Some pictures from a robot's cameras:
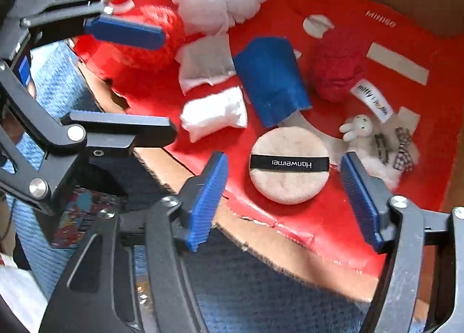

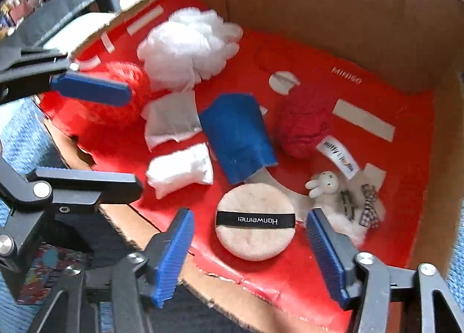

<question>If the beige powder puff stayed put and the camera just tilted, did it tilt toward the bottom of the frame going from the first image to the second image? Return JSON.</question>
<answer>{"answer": "no"}</answer>
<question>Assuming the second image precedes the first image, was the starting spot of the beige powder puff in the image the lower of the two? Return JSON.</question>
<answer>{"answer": "yes"}</answer>
